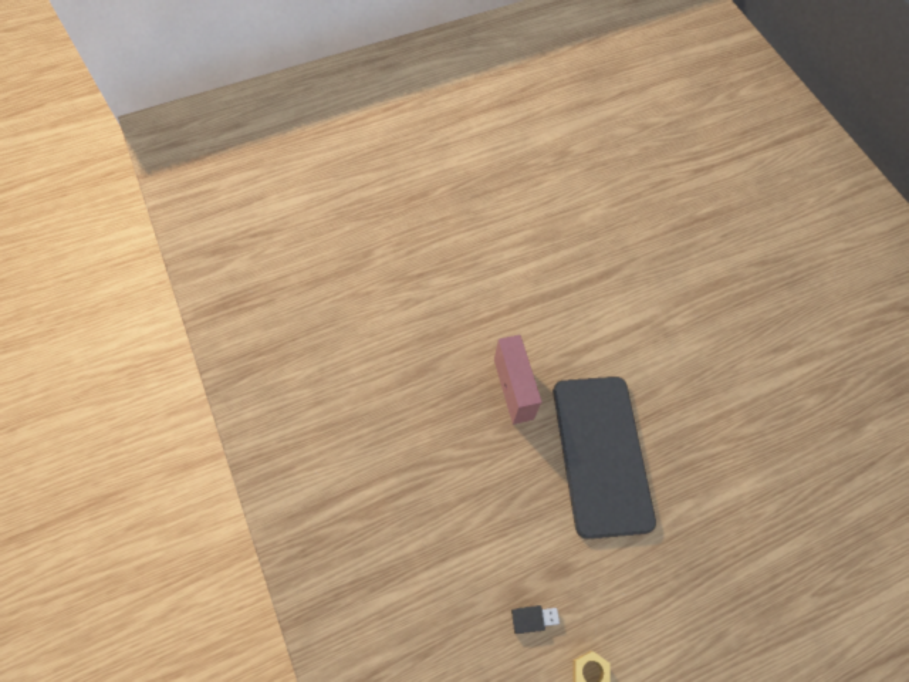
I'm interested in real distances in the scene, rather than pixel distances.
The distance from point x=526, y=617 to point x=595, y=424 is 17.4 cm.
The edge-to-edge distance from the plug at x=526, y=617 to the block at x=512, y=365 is 15.3 cm.
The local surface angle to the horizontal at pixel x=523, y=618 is 1°.
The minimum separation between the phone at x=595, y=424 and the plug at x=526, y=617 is 6.1 cm.
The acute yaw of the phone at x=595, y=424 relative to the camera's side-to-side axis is 85°.
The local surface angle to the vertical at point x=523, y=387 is 90°.
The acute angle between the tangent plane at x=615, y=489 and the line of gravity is 90°.
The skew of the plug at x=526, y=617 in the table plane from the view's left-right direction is 7°.
